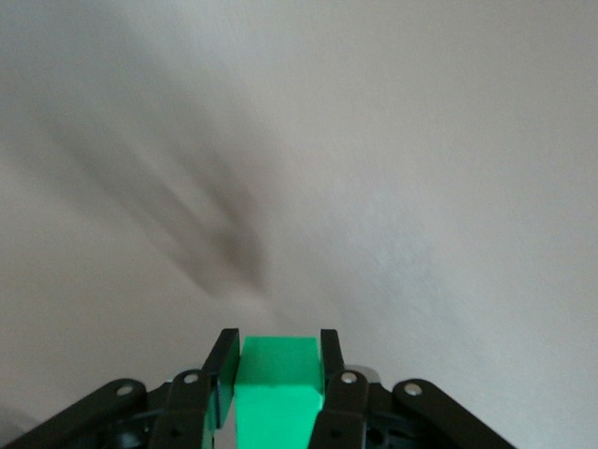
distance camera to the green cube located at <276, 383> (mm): 135
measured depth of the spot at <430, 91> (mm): 191
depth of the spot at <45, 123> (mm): 182
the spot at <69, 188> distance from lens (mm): 194
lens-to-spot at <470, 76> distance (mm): 189
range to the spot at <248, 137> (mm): 192
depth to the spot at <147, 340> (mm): 230
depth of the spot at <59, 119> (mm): 182
